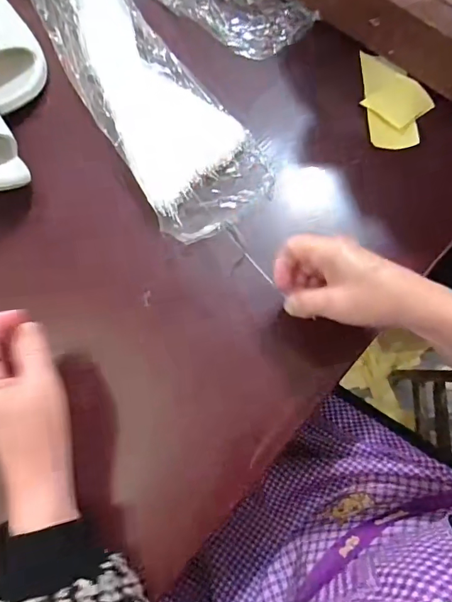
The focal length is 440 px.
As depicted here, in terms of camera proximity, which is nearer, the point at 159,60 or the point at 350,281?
the point at 350,281

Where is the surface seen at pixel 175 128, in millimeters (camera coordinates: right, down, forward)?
(-55, -187, 483)

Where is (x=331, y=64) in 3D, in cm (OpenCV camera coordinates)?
(12.9, -28.7, 53.4)

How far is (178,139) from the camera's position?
1.562 ft

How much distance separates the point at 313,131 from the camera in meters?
0.49

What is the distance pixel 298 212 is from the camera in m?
0.47

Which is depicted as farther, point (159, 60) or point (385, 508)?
point (159, 60)

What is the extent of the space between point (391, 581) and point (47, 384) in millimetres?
267

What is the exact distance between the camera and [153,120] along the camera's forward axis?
48.6 centimetres

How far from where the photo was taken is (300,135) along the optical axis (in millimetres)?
489

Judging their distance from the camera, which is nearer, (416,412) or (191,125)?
(191,125)

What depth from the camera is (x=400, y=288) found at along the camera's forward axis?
1.059ft

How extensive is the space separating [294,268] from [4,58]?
1.351 feet

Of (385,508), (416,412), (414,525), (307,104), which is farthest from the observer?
(416,412)

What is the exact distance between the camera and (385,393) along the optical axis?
115.7cm

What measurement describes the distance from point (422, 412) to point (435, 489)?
595 millimetres

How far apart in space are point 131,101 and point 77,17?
0.484 feet

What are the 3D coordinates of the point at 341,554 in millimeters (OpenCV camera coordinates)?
(116, 255, 435)

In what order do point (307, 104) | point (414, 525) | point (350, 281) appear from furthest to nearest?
point (307, 104) → point (414, 525) → point (350, 281)

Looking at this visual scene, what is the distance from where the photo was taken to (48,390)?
32.9cm

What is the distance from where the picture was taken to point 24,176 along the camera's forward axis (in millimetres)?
475

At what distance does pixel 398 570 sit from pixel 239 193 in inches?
14.29

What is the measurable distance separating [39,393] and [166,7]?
504mm
